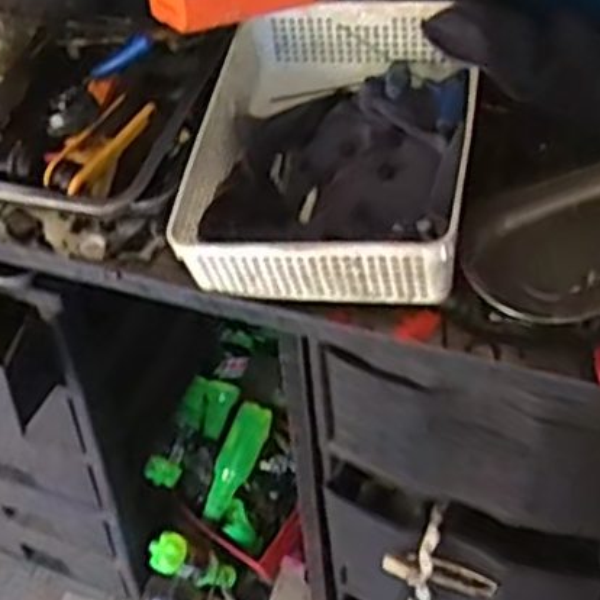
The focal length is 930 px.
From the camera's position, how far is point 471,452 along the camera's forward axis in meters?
0.903

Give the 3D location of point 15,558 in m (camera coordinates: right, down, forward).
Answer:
(-0.482, 0.437, 1.579)

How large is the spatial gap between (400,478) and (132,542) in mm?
569

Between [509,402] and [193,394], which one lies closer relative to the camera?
[509,402]

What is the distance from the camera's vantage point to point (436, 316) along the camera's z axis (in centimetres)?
80.9

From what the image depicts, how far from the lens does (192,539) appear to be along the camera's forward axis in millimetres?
1433

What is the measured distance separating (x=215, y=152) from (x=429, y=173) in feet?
0.695

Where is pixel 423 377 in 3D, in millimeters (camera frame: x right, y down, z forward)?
(108, 67, 819)

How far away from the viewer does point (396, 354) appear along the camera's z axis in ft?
2.644

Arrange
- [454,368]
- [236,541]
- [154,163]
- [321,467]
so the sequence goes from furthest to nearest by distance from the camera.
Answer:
[236,541] > [321,467] > [154,163] > [454,368]

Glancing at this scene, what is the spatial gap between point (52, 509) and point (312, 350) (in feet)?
2.270

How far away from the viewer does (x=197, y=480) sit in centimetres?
147.3

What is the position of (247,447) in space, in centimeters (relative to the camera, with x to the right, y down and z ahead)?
(-8.3, 22.9, 146.2)

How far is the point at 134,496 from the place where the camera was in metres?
1.370

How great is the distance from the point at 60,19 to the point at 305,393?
0.455 metres

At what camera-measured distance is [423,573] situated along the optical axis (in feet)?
3.258

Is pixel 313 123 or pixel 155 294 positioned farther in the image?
pixel 313 123

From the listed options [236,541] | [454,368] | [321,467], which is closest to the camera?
[454,368]

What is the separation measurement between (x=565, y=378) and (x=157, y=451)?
84.4 cm

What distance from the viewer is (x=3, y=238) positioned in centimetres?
91.4

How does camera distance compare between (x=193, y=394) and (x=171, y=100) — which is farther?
(x=193, y=394)

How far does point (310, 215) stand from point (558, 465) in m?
0.325

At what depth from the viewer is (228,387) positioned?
152.3 cm
